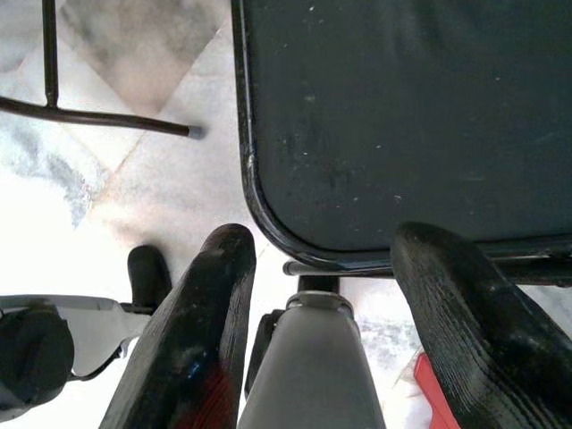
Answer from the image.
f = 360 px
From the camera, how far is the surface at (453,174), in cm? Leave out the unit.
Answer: 23.6
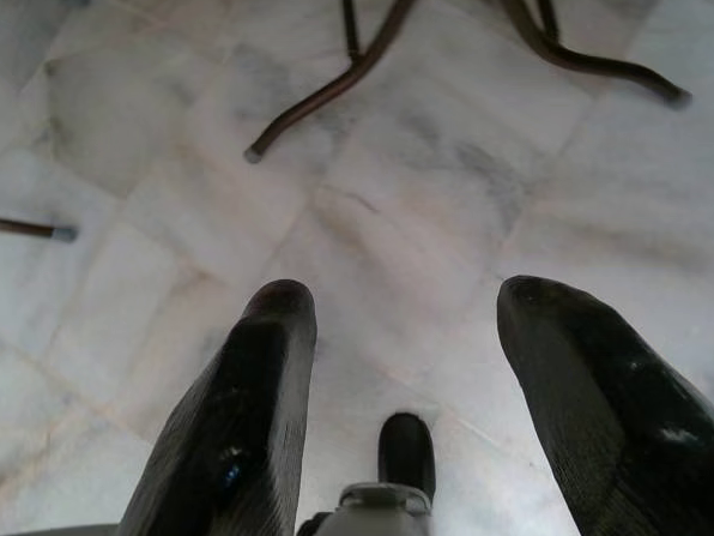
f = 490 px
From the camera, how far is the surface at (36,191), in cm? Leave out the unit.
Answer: 85.5
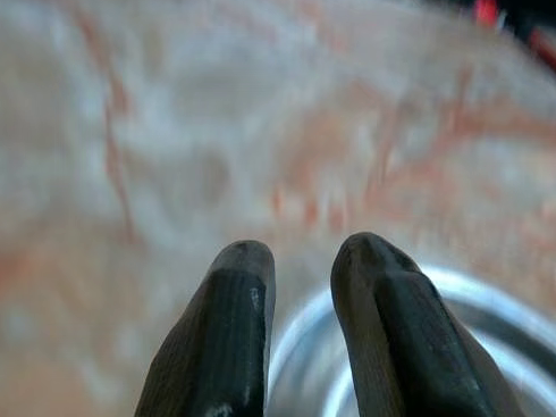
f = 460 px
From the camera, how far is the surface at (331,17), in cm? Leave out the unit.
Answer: 58.7
